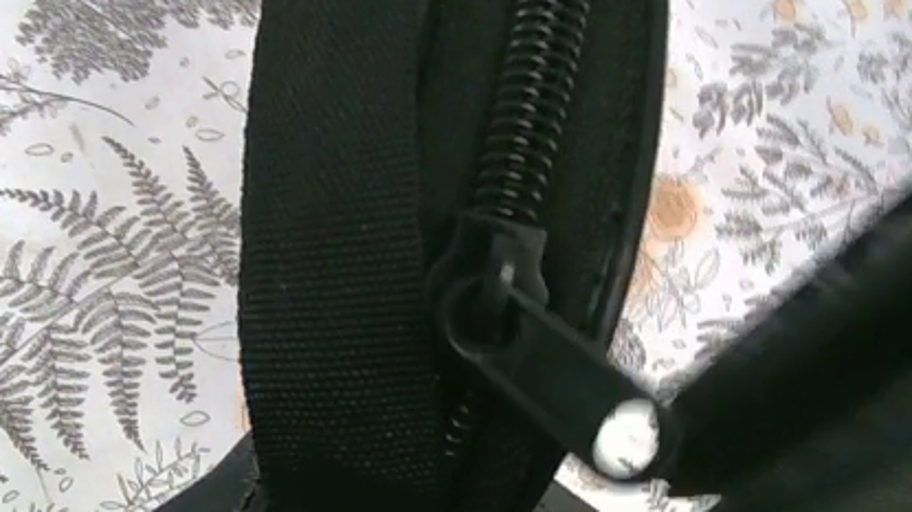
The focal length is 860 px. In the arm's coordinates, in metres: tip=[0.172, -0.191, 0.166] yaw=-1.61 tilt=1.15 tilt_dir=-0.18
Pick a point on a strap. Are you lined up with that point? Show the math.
Strap: pixel (335, 313)
Going straight down, the gripper lands at: (387, 431)
Gap right in the picture ≈ -0.025 m
Gap up in the picture ≈ 0.001 m
Picture right, in the arm's axes = (cos(yaw), sin(yaw)) = (cos(-1.61), sin(-1.61)) = (-0.039, -0.999)
Picture up, in the arm's axes = (-sin(yaw), cos(yaw)) = (0.999, -0.039)
Move = gap right × picture right + gap up × picture up = -0.025 × (-0.039, -0.999) + 0.001 × (0.999, -0.039) = (0.002, 0.025) m
Goal = tip + move = (0.172, -0.191) + (0.002, 0.025) = (0.174, -0.166) m
Length of the move = √(0.002² + 0.025²) = 0.025 m
Lined up (within 0.02 m)? 0.025 ≥ 0.02, so no
